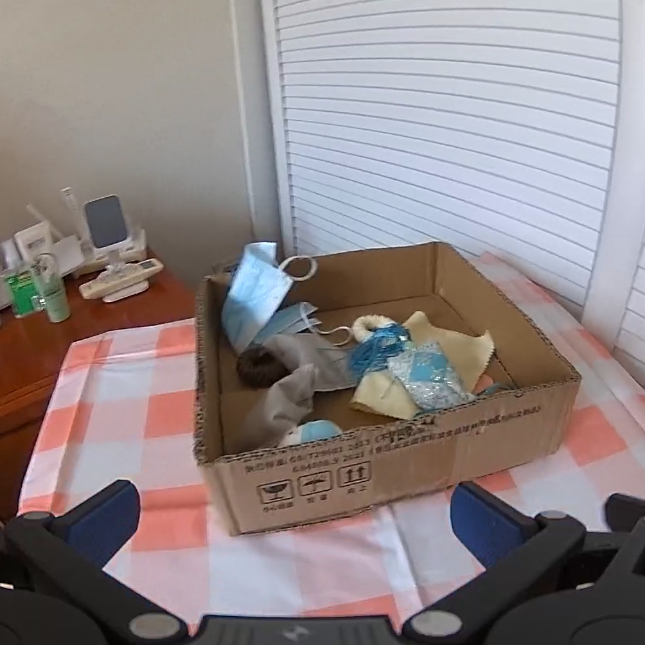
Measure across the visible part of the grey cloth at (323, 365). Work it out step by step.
Physical size: about 6.8 cm
Opposite edges: (286, 334), (351, 388)
Size in pixels = sqrt((351 - 286)^2 + (388 - 334)^2) = 85 px
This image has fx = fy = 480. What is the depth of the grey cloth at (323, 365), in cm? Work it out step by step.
Depth = focal length * physical size / size in pixels = 480 * 6.8 / 85 = 38.4 cm
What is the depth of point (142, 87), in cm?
77.7
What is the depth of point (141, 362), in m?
0.463
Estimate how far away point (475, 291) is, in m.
0.416
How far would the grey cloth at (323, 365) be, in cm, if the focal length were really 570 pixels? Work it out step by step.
Depth = focal length * physical size / size in pixels = 570 * 6.8 / 85 = 45.6 cm
